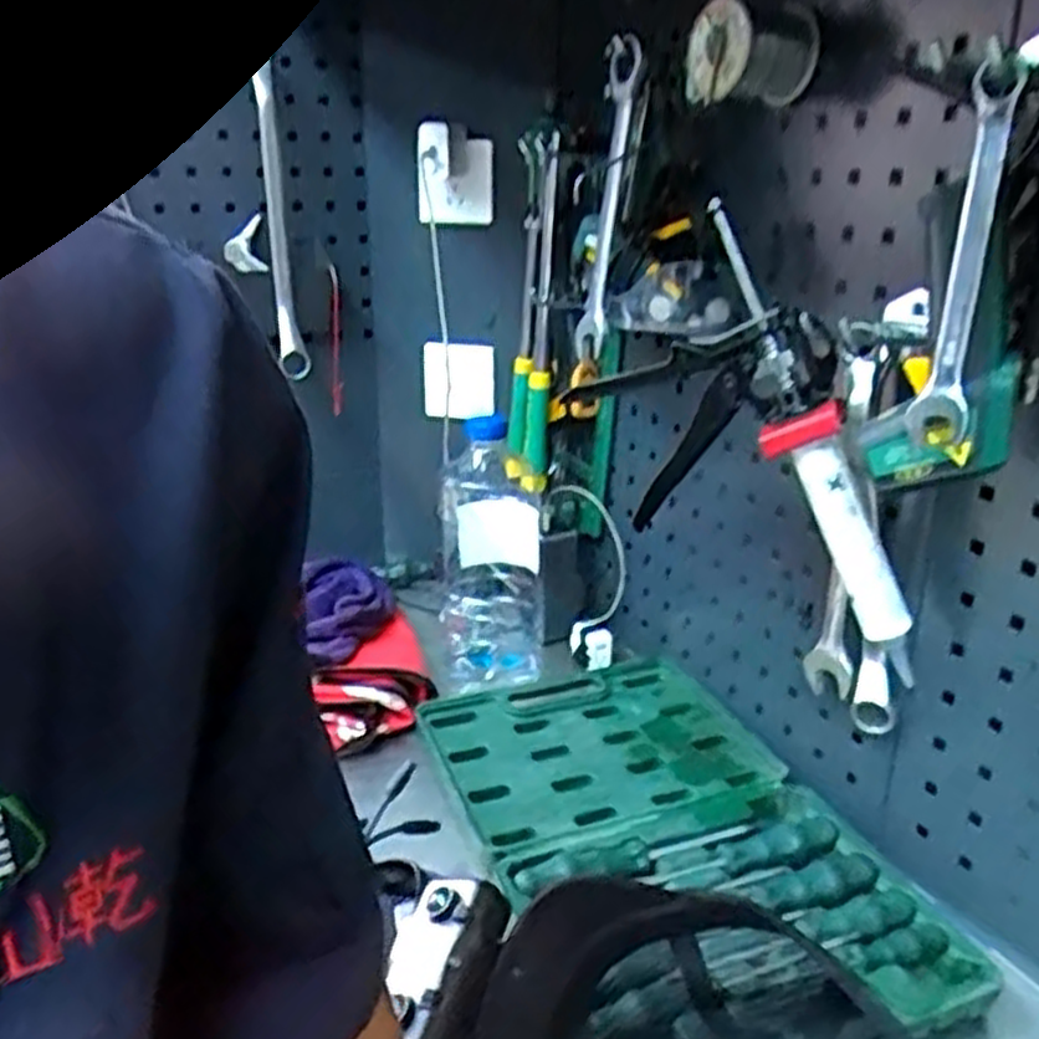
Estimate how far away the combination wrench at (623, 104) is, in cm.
76.4
